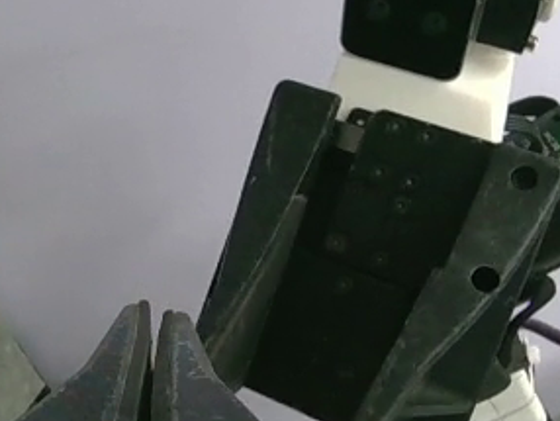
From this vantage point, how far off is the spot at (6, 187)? ~81.3 cm
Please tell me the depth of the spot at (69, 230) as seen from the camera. ~82.4 cm
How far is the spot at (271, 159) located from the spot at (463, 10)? ~7.3 cm
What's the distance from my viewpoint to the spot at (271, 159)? ~23.6 cm
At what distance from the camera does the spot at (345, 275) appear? ~24.7 cm
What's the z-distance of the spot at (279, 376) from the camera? ~25.1 cm
